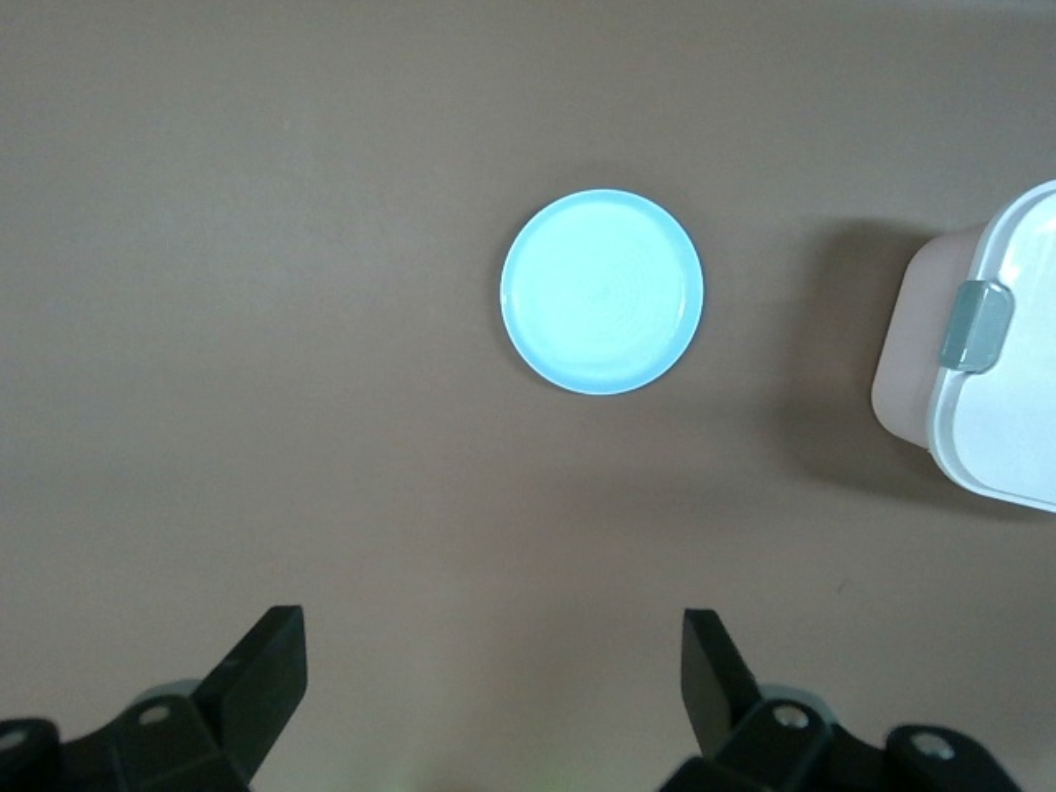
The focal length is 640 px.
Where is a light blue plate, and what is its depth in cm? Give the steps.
Location: (603, 276)
Opposite edges: (500, 292), (703, 292)
Apparent size = 703 - 500 = 203 px
True size ≈ 18.8 cm
Depth = focal length × true size / apparent size = 640 × 18.8 / 203 = 59.3 cm
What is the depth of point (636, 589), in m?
0.65
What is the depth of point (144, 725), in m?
0.10
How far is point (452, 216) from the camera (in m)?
0.59
